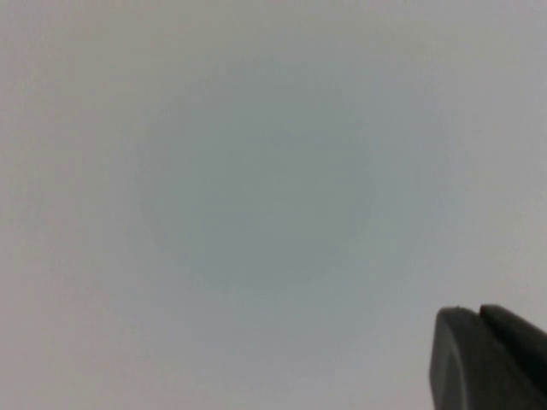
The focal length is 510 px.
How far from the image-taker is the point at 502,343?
9.3cm

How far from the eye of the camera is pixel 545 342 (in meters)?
0.091

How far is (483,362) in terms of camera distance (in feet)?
0.278

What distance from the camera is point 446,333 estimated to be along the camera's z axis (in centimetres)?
10.2

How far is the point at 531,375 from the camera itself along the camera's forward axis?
86 mm

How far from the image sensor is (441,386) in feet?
0.349

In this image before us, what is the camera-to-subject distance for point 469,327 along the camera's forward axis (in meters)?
0.098
